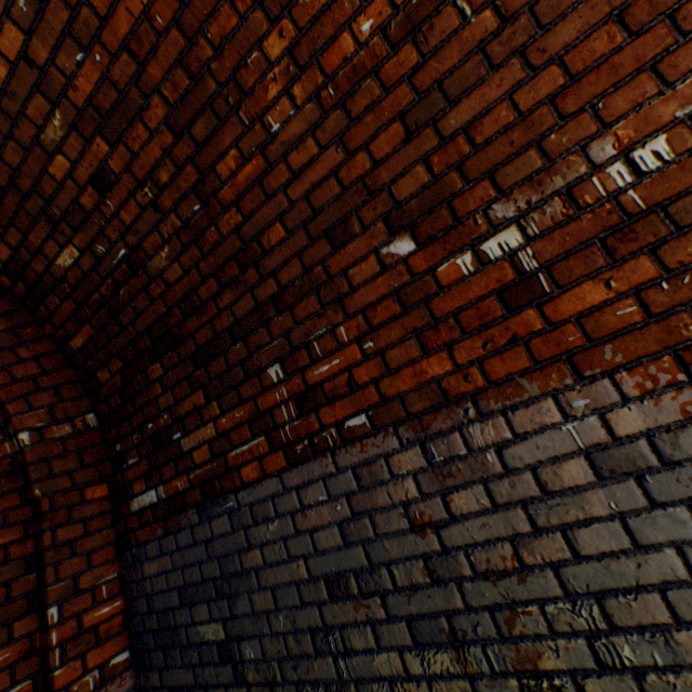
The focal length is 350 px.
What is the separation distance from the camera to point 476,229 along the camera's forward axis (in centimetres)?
120

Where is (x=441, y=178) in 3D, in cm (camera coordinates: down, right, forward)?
(-60, 34, 125)

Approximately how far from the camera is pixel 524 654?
1064mm

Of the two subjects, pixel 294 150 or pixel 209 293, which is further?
pixel 209 293

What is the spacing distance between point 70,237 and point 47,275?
37 centimetres

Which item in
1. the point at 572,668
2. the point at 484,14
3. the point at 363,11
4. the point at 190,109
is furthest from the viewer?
the point at 190,109

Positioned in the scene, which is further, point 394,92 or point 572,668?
point 394,92

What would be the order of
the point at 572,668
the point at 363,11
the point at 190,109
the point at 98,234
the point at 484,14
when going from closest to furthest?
1. the point at 572,668
2. the point at 484,14
3. the point at 363,11
4. the point at 190,109
5. the point at 98,234

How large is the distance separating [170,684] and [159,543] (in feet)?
2.34

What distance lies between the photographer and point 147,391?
2078mm

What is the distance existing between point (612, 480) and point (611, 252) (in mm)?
661

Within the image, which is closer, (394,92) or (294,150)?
(394,92)

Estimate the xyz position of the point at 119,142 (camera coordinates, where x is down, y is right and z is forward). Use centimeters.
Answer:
(-97, -108, 165)

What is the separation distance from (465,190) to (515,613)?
139 centimetres

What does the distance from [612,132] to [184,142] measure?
65.0 inches

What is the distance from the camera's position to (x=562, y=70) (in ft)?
3.49

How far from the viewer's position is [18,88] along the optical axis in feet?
5.20

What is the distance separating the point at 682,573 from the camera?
0.90 meters

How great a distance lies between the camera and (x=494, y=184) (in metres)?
1.17

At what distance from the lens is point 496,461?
1.14 meters

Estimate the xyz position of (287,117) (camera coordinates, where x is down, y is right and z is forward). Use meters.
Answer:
(-0.94, -0.24, 1.42)

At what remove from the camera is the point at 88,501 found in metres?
2.12

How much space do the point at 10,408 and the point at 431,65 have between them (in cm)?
275
